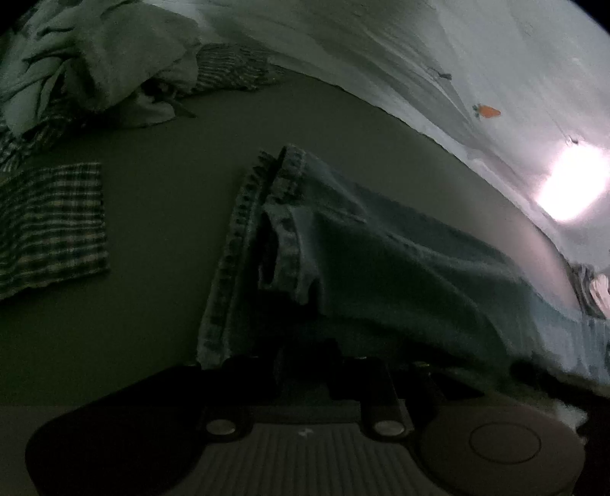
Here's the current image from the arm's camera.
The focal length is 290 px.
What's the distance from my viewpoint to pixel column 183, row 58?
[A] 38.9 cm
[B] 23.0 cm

B

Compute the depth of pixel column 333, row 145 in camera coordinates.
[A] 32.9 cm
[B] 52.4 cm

A

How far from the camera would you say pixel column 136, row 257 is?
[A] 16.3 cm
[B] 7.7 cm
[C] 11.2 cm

A

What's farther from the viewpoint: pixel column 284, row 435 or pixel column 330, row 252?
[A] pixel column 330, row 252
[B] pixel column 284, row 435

A

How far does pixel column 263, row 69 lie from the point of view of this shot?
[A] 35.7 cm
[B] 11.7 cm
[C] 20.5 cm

A

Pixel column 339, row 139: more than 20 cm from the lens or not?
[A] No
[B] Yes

B

